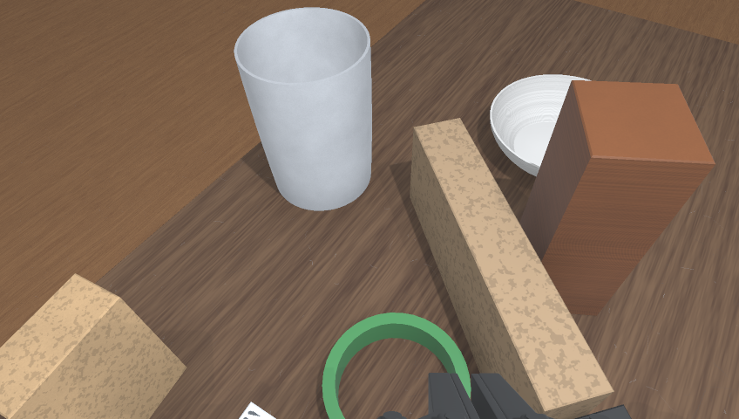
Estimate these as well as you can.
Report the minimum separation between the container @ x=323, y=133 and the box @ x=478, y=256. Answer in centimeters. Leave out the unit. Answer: 3.7
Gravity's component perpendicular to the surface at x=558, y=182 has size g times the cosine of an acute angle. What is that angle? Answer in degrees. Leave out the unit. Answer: 90
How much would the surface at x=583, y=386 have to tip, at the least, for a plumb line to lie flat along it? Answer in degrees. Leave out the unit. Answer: 90
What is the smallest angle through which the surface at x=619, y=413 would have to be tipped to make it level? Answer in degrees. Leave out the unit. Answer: 0
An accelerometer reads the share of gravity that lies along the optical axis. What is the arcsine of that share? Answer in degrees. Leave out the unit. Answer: 52
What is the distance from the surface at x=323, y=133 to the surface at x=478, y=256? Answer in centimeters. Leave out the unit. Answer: 14.0
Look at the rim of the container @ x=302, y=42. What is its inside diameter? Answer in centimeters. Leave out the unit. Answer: 9.1
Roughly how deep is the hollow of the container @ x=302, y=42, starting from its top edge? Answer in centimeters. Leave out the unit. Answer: 13.1
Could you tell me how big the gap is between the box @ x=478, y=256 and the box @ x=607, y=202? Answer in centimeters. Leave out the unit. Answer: 0.8
